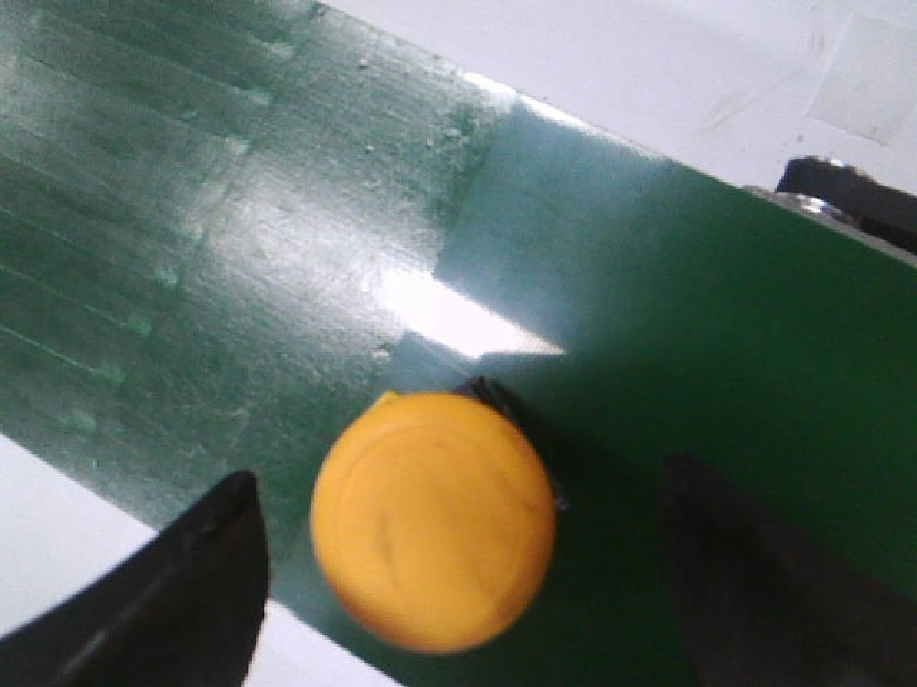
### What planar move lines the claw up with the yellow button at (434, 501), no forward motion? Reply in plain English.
It needs 0.6 cm left and 0.3 cm up.

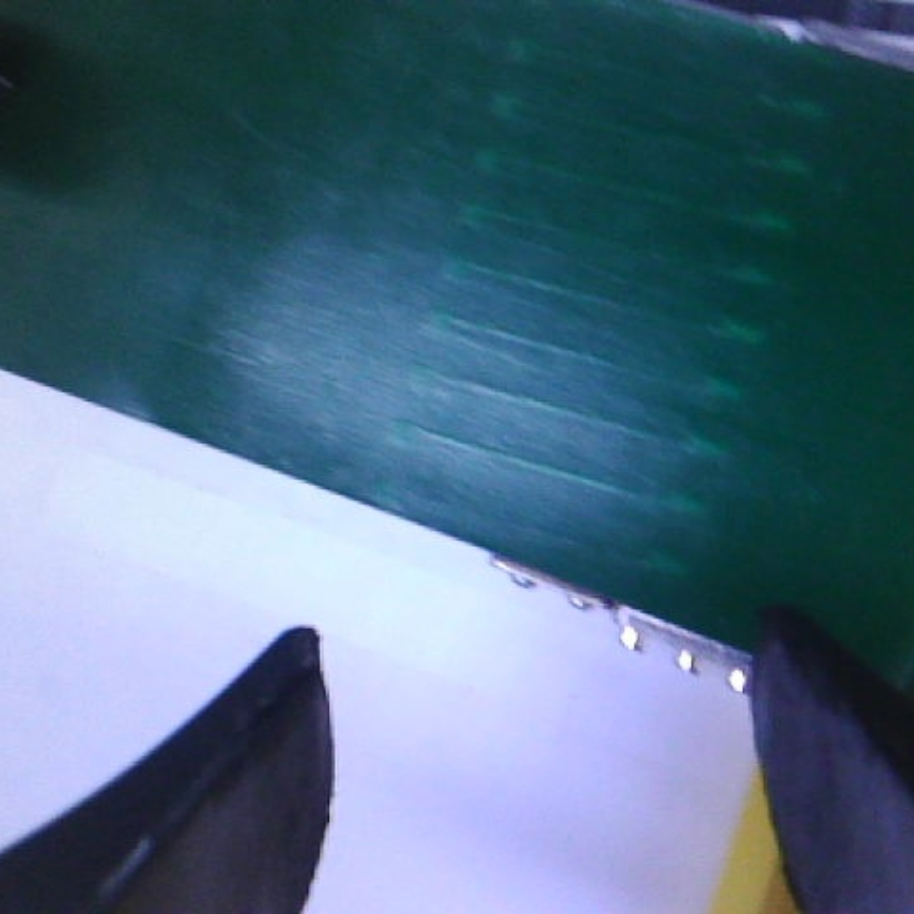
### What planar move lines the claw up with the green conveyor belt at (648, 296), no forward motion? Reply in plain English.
It needs 2.6 cm right and 2.0 cm up.

